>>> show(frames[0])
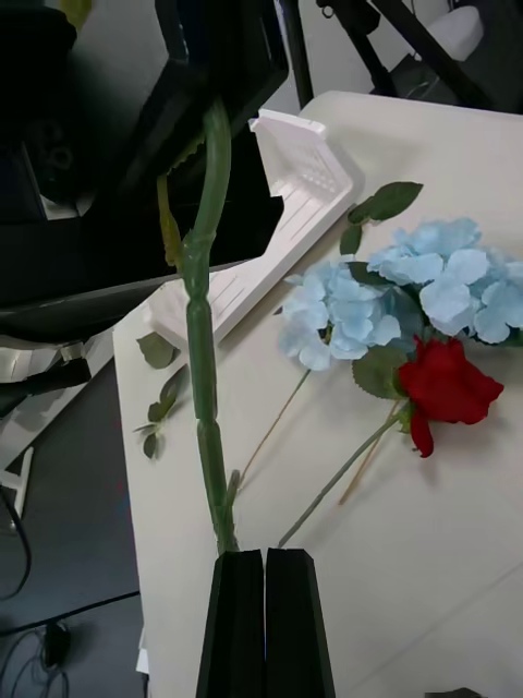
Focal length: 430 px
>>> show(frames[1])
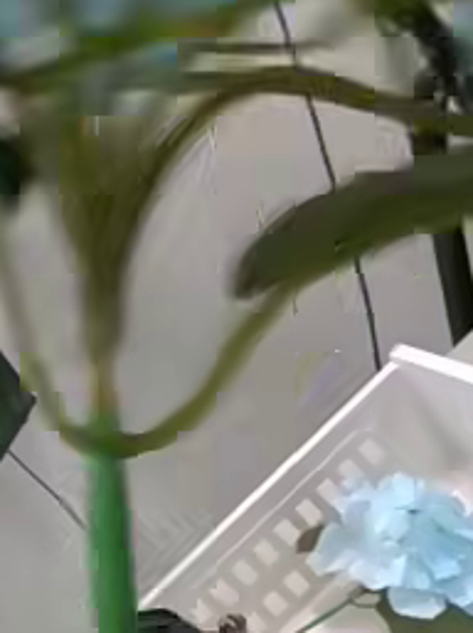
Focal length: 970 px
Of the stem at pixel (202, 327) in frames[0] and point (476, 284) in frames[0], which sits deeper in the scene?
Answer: point (476, 284) in frames[0]
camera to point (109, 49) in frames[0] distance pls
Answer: roughly 7.4 cm
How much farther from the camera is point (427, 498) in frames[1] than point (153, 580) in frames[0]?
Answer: 15.6 cm
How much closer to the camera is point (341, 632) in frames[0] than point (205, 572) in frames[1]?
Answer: 45.4 cm
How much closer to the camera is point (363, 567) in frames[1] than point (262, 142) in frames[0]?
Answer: 11.3 cm
